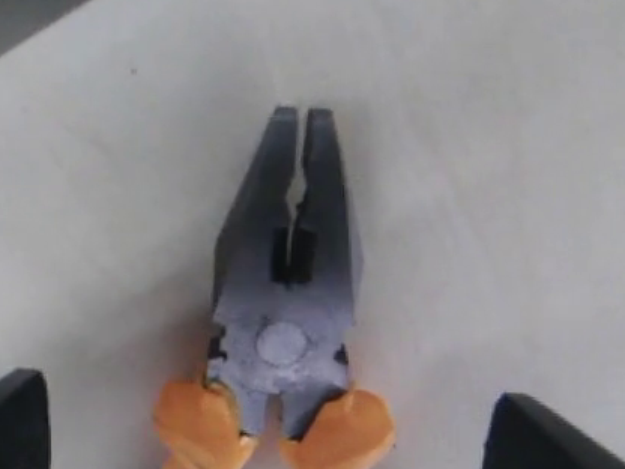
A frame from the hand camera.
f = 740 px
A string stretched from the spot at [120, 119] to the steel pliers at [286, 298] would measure 4.4 centimetres.
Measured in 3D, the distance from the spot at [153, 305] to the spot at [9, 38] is 5.5 centimetres.
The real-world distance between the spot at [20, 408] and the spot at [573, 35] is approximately 10.8 centimetres.
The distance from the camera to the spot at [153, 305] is 14.4 centimetres.
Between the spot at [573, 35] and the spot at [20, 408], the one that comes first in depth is the spot at [20, 408].
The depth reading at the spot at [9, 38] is 12.5 centimetres.
